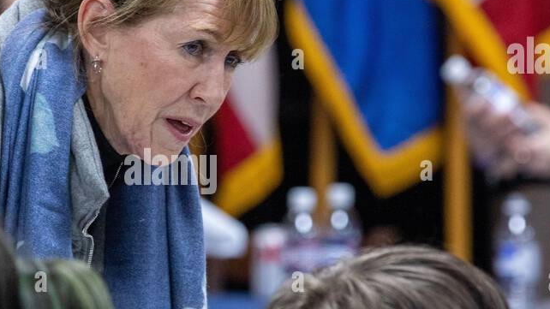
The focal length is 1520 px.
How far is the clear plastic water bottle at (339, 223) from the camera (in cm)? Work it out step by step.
Endpoints: (341, 182), (341, 259)
Physical span ≈ 26.1 cm
Span in the image = 259 - 182 = 77 px
Distance from the camera = focal length · physical span / span in the image = 1520 · 26.1 / 77 = 515.2 cm
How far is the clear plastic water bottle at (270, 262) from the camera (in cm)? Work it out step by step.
Endpoints: (269, 224), (267, 301)
Physical span ≈ 23.9 cm
Span in the image = √((269 - 267)² + (301 - 224)²) = 77 px
Distance from the camera = focal length · physical span / span in the image = 1520 · 23.9 / 77 = 471.8 cm
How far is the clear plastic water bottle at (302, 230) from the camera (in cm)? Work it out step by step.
Endpoints: (300, 187), (300, 271)
Physical span ≈ 28.8 cm
Span in the image = 271 - 187 = 84 px
Distance from the camera = focal length · physical span / span in the image = 1520 · 28.8 / 84 = 521.1 cm
